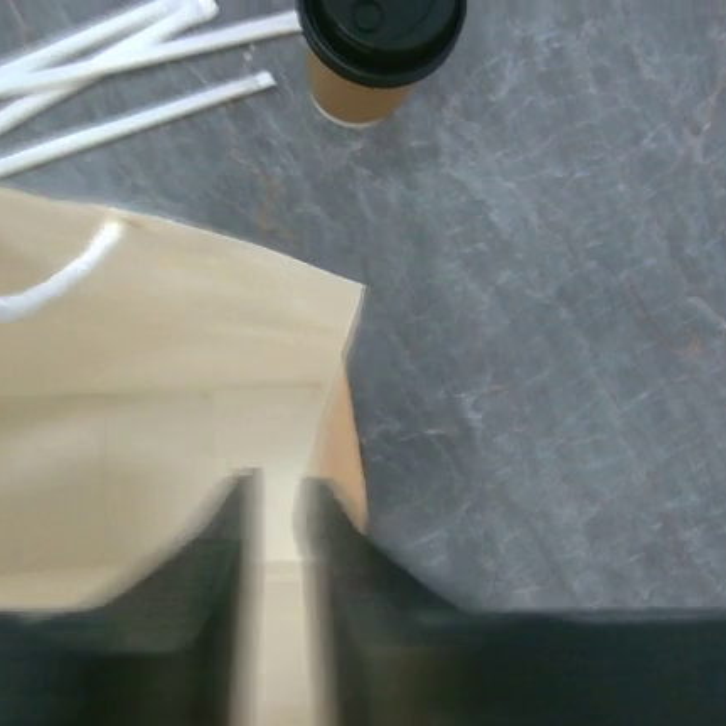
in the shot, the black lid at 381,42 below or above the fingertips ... above
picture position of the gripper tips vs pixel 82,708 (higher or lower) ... higher
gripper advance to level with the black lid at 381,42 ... 10.6 in
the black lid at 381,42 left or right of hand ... right
